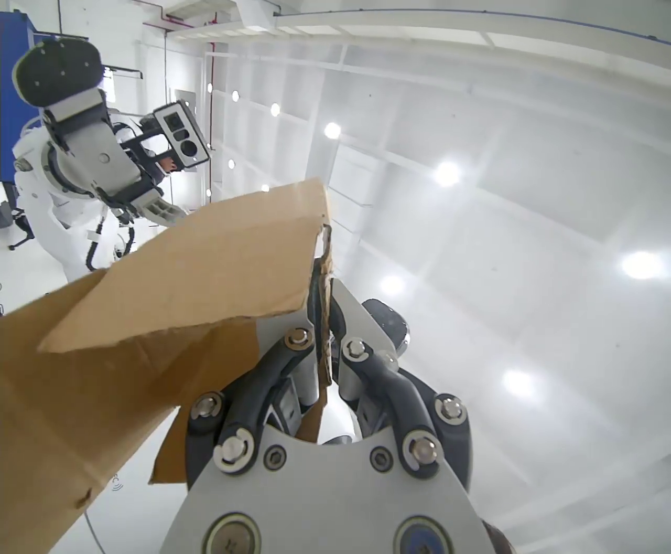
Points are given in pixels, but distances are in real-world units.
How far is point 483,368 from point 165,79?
30.549 feet

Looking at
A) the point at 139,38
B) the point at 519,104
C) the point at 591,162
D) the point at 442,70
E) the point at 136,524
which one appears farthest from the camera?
the point at 139,38

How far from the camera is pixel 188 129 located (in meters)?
0.27

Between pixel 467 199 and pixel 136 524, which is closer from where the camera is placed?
pixel 136 524

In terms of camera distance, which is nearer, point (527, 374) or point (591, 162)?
point (591, 162)

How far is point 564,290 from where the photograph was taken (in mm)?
3360

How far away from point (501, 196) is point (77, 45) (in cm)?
460.5

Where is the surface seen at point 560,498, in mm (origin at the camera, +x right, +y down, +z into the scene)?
(3891, 3559, 3658)

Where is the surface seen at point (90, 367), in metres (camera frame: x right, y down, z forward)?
(-0.086, 0.030, 0.086)

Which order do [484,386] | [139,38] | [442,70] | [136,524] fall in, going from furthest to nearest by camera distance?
[139,38] > [484,386] > [442,70] > [136,524]

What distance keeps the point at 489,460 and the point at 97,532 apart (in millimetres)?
5930

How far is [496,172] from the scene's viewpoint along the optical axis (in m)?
3.61

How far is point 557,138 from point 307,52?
4535 millimetres

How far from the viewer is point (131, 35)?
4.76 meters

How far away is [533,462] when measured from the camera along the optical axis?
152.28 inches

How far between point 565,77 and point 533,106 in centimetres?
53.2

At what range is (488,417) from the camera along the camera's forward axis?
13.881 feet

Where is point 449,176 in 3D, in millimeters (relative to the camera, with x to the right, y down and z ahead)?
(1981, -1740, 3983)

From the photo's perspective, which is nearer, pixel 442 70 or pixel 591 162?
pixel 591 162

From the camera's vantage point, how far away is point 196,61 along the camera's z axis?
232.77 inches

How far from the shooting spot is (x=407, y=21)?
9.906 feet

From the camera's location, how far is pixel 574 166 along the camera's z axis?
3.05m

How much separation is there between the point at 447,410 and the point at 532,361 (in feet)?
16.23
